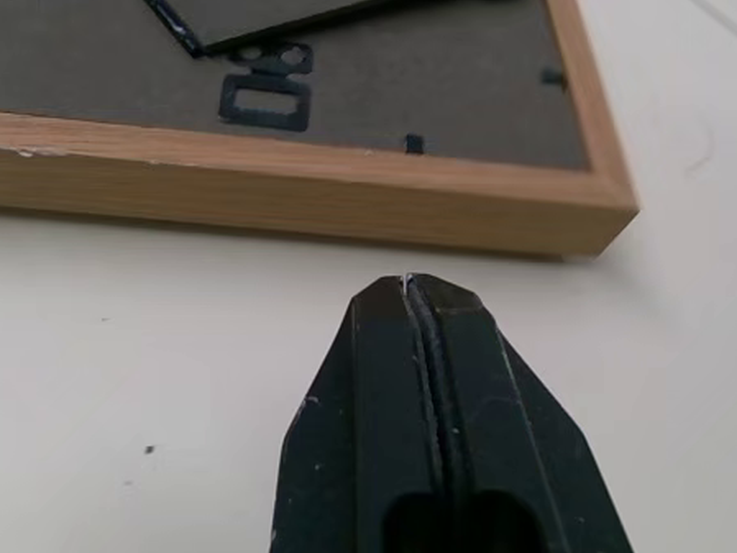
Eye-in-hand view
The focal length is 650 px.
Give me the range from the camera to point (x=28, y=156). 12.1 cm
I'm trying to figure out if point (x=736, y=36) or point (x=498, y=337) is closer to the camera. Which? point (x=498, y=337)
If I'm looking through this camera, how far away is point (x=407, y=435)? 6.3 cm
